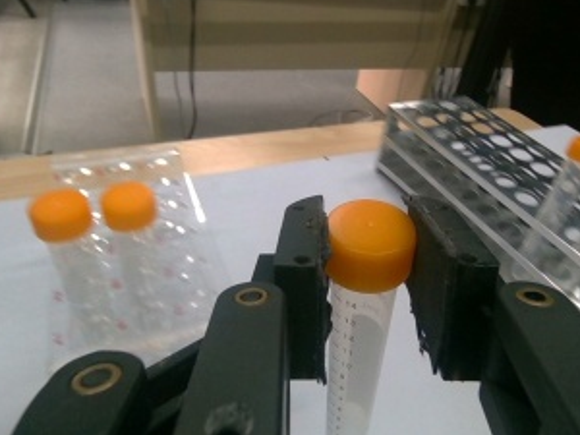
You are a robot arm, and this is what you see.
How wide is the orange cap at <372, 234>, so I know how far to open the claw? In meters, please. roughly 0.019 m
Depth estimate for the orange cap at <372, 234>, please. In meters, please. The camera is 0.095 m from the orange cap at <372, 234>.
